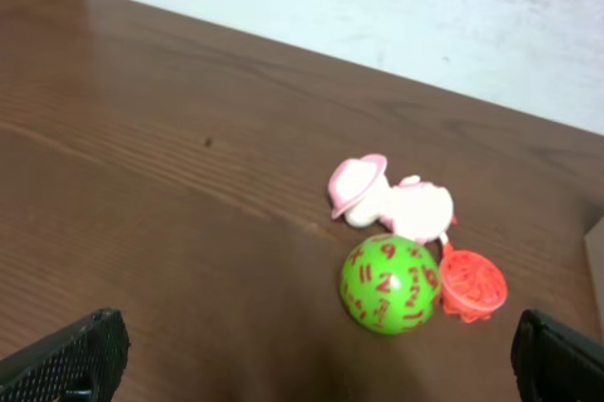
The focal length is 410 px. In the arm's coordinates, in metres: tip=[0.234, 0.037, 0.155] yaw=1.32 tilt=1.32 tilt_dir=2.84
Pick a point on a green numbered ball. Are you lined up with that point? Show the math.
Green numbered ball: pixel (389, 273)
Spot straight below the gripper: below the picture
Offset right in the picture ≈ 0.069 m
Offset up in the picture ≈ 0.103 m
Picture right, in the arm's axes = (cos(yaw), sin(yaw)) = (cos(1.32), sin(1.32)) = (0.248, 0.969)
Picture up, in the arm's axes = (-sin(yaw), cos(yaw)) = (-0.969, 0.248)
Move = offset right · picture right + offset up · picture up = 0.069 · (0.248, 0.969) + 0.103 · (-0.969, 0.248) = (-0.083, 0.092) m
New position = tip + move = (0.234, 0.037) + (-0.083, 0.092) = (0.151, 0.129) m
Distance to move = √((-0.083)² + 0.092²) = 0.124 m
Lined up (within 0.02 m)? 0.124 ≥ 0.02, so no
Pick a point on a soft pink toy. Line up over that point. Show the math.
Soft pink toy: pixel (412, 205)
Spot straight below the gripper: below the picture
Offset right in the picture ≈ 0.107 m
Offset up in the picture ≈ 0.194 m
Picture right, in the arm's axes = (cos(yaw), sin(yaw)) = (cos(1.32), sin(1.32)) = (0.248, 0.969)
Picture up, in the arm's axes = (-sin(yaw), cos(yaw)) = (-0.969, 0.248)
Move = offset right · picture right + offset up · picture up = 0.107 · (0.248, 0.969) + 0.194 · (-0.969, 0.248) = (-0.161, 0.152) m
New position = tip + move = (0.234, 0.037) + (-0.161, 0.152) = (0.073, 0.189) m
Distance to move = √((-0.161)² + 0.152²) = 0.221 m
Lined up to begin with (within 0.02 m)? 0.221 ≥ 0.02, so no
